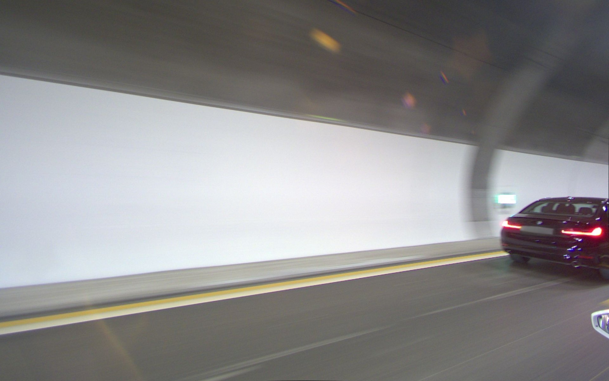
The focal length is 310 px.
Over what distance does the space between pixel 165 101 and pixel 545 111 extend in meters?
12.4

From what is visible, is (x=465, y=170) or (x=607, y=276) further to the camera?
(x=465, y=170)

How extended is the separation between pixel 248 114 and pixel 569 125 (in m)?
13.1

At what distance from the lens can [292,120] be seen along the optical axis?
22.5 feet

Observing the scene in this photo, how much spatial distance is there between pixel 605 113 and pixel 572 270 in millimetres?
12572

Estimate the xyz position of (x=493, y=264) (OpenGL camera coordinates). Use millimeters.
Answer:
(3407, -1263, -5714)

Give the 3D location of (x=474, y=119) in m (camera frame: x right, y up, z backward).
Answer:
(5.20, 2.18, -9.70)

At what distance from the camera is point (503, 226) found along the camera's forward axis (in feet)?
17.6

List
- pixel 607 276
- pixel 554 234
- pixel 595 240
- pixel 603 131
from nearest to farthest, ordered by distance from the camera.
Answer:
pixel 595 240, pixel 554 234, pixel 607 276, pixel 603 131

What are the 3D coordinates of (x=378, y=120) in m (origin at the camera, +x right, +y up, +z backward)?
(1.85, 1.79, -8.02)

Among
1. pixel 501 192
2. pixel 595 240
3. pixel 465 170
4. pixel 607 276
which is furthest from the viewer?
pixel 501 192

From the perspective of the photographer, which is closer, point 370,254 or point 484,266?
point 484,266

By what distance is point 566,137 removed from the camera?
42.2 feet

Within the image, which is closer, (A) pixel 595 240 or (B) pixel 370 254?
(A) pixel 595 240

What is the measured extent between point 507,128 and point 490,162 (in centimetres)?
121

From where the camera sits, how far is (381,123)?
8148mm

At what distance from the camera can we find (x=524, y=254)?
16.5ft

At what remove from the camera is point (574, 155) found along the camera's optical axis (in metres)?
13.9

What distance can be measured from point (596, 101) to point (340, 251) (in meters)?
12.1

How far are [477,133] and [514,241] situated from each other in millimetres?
6003

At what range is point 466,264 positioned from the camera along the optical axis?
6.54m

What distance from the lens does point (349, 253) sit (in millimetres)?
7550

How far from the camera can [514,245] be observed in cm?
525
